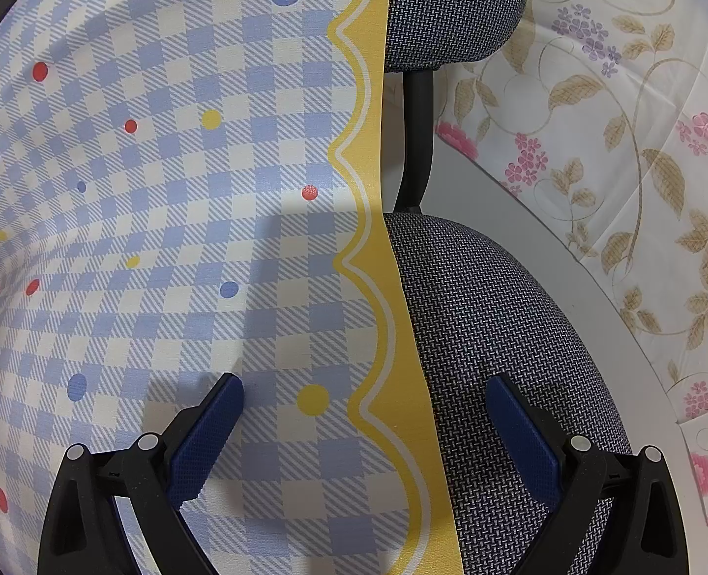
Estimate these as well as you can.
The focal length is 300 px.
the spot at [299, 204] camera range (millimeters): 174
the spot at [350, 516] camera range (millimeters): 83
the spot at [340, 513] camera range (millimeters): 84
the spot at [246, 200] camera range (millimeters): 172
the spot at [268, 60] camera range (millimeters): 122
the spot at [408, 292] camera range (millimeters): 141
